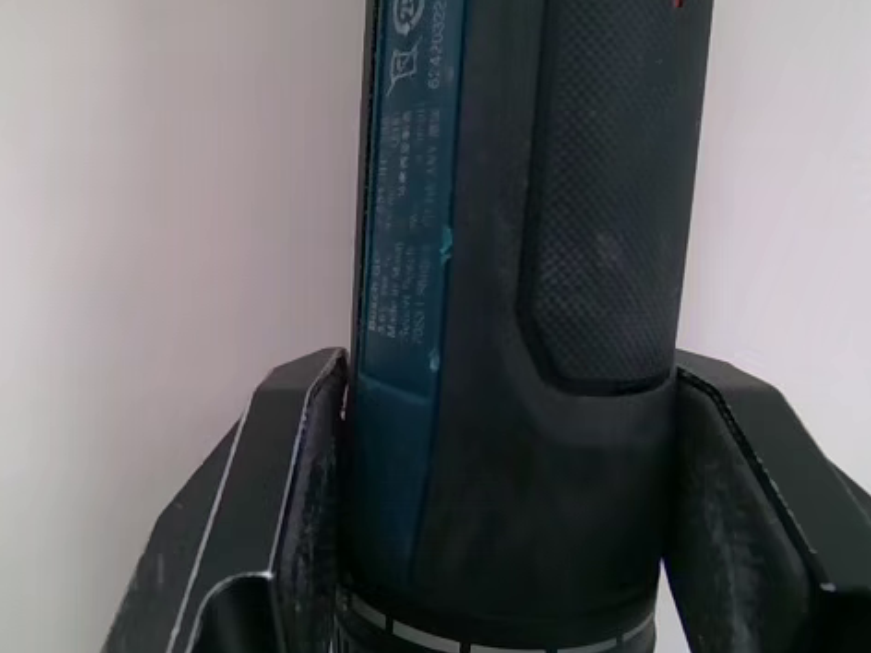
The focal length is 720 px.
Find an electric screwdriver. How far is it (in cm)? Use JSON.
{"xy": [541, 11], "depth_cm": 6.6}
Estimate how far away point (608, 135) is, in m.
0.069
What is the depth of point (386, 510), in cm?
7.6
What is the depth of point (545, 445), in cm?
7.1
